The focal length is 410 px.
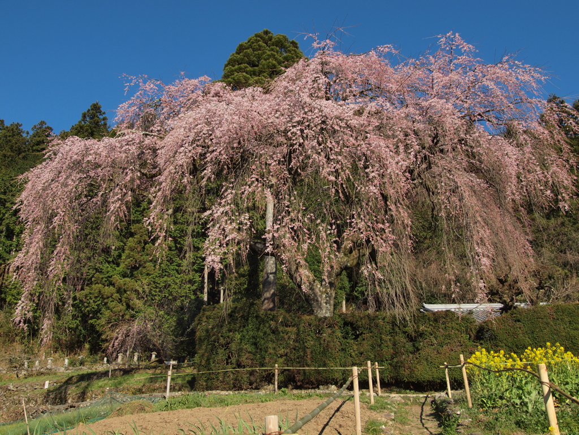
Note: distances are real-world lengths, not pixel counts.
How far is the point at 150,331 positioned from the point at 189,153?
1038 cm

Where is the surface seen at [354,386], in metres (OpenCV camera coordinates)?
(0.83, 2.14, 5.17)

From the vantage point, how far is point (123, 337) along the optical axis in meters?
15.8

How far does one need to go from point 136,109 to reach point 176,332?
34.1 feet

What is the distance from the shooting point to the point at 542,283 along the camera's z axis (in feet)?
41.6

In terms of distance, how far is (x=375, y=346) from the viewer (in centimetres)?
931

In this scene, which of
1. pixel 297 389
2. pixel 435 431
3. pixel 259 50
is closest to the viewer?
pixel 435 431

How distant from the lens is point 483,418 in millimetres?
5023

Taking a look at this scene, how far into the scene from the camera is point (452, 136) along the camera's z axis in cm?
814

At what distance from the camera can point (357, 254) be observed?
911cm

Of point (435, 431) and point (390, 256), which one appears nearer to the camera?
point (435, 431)

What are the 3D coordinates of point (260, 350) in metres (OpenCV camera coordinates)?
(-0.70, 3.18, 9.73)

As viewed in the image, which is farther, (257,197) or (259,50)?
(259,50)

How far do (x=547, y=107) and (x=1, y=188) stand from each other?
996 inches

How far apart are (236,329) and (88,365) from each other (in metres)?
12.7

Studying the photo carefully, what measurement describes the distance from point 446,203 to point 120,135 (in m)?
7.64

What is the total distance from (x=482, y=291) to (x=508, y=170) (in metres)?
2.47

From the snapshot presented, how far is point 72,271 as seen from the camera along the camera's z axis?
33.1 feet

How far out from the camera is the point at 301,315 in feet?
32.9

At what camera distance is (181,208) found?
30.5 feet

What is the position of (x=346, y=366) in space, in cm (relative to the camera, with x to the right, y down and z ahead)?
(132, 342, 934)

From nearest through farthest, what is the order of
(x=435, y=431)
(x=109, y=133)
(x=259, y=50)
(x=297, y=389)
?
1. (x=435, y=431)
2. (x=297, y=389)
3. (x=109, y=133)
4. (x=259, y=50)

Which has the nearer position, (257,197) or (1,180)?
(257,197)
